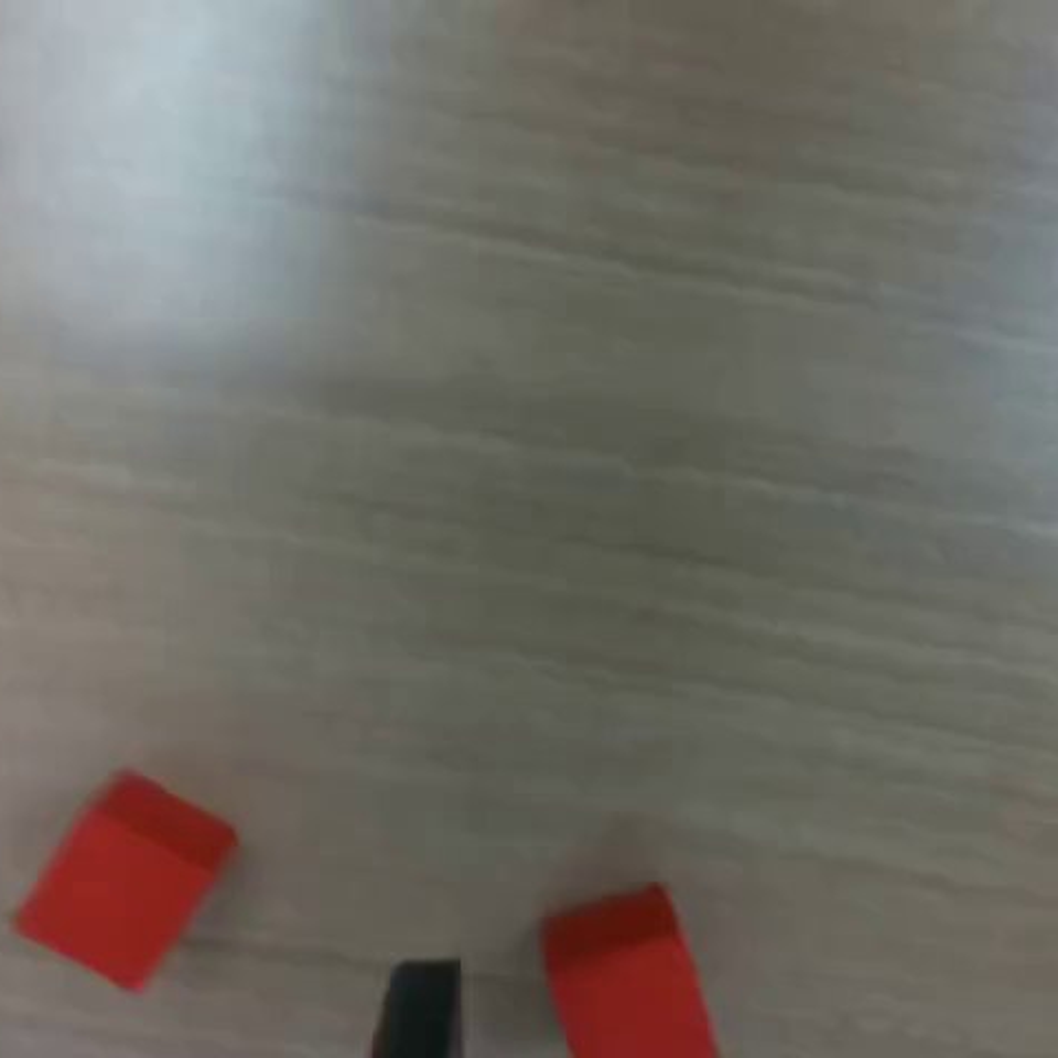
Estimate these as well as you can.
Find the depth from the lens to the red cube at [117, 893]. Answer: 233mm.
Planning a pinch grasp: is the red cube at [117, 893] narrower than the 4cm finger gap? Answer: Yes.
